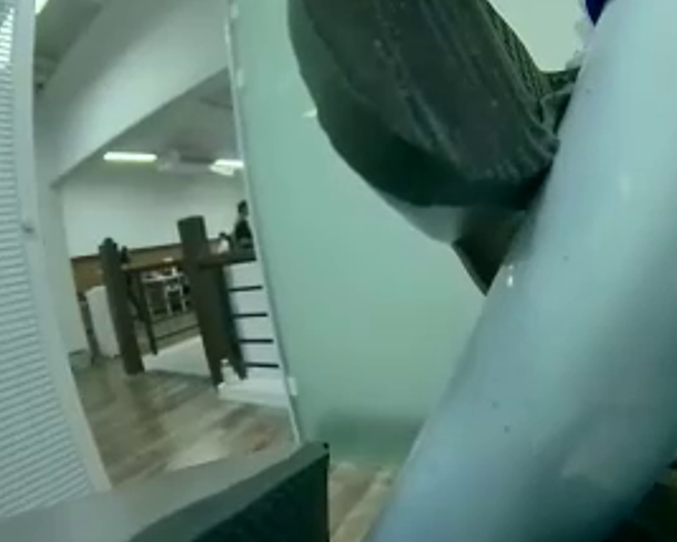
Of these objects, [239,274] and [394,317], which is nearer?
[394,317]

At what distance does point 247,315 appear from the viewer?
2760 mm

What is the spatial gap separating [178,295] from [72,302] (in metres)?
1.369

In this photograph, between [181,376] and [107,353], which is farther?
[107,353]

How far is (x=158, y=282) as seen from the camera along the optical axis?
14.258 ft

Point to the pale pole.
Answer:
(625,292)

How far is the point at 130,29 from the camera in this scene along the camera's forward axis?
2.756 m

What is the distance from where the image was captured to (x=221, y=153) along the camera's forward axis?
4137mm

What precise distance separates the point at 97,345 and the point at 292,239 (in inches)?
169.05

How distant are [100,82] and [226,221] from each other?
6.818ft

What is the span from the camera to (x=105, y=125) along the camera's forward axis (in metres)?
3.158

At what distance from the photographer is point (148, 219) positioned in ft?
13.789

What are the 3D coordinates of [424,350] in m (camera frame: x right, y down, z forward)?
(0.321, 0.304, 1.397)

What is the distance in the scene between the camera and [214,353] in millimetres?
2792

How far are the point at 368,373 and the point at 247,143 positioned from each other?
1.146 meters

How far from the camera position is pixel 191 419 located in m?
2.447

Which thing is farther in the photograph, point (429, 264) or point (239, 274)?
point (239, 274)

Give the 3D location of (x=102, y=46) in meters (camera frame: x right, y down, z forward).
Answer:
(-2.259, -2.067, 3.018)
